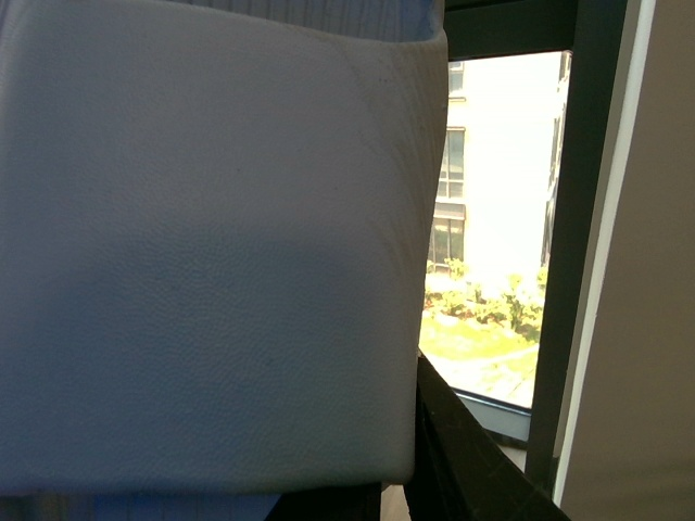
From the lens, the spot at pixel (321, 381) is about 6.6 cm away.
From the lens, the spot at pixel (117, 265) is about 6.3 cm away.
Seen from the camera, the spot at pixel (269, 384) lies at a depth of 6.4 cm.
Straight-line distance, the spot at pixel (117, 265) to the spot at pixel (269, 384): 2.8 cm.
The estimated depth of the spot at pixel (397, 180) from the camera is 7.4 cm.
A straight line from the spot at pixel (397, 180) to the spot at pixel (382, 475) would be 4.6 cm long.
As the crow flies, the spot at pixel (125, 246) to the spot at pixel (125, 350) is 1.5 cm.
From where the picture was taken, the spot at pixel (125, 350) is about 6.2 cm away.
